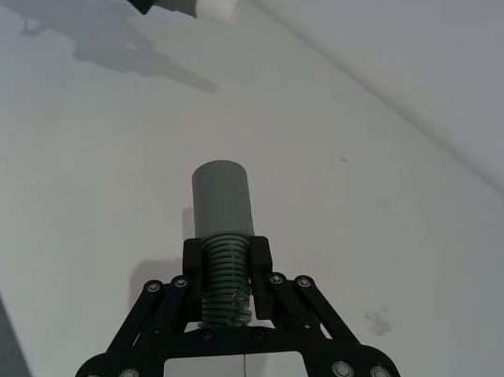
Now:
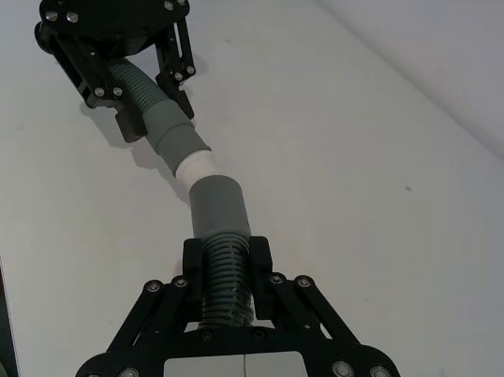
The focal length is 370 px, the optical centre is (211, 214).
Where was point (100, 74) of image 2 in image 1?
moved
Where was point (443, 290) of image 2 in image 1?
[378, 239]
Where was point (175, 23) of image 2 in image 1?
moved
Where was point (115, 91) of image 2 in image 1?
moved
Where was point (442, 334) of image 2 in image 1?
[381, 275]
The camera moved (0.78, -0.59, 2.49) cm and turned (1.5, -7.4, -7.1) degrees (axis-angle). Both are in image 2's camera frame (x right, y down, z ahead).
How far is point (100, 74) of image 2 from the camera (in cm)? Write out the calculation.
Match in image 1: it moved, so can't triangulate
Estimated depth: about 19.5 cm
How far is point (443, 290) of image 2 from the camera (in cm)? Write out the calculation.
Match in image 1: (378, 239)
Lens distortion: small
Corrected for the turn = (378, 239) rotated by (-1.5, 7.4, 7.1) degrees = (434, 276)
Shift in y = 276 - 290 = -14 px
Pixels from centre = 276 - 214 = 62 px
Depth = (focal length * move down - pixels from centre * move ahead) / shift = (370 * (-0.59) - 62 * 2.49) / (-14) = (-218.3 - 154.38) / (-14) = -372.68 / (-14) = 26.6 cm
